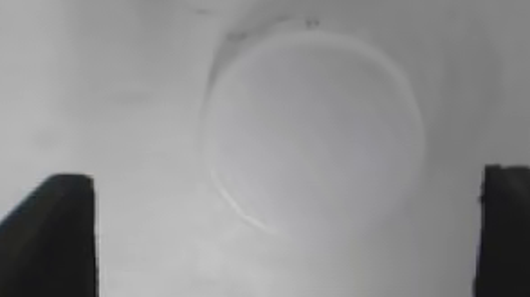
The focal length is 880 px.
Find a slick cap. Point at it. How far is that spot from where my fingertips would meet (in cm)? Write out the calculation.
Where the fingertips would meet: at (291, 237), depth ≈ 12.1 cm
Slick cap: at (314, 130), depth ≈ 15.9 cm
Ahead = object depth - fingertip depth = 15.9 - 12.1 = 3.8 cm
Right of the fingertips ≈ 0.4 cm
Down from the fingertips ≈ -1.1 cm
Distance = √(ahead² + right² + down²) = √(3.8² + 0.4² + (-1.1)²) = 4.0 cm
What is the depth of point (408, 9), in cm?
15.3
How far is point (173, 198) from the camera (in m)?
0.164
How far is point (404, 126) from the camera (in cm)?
15.8
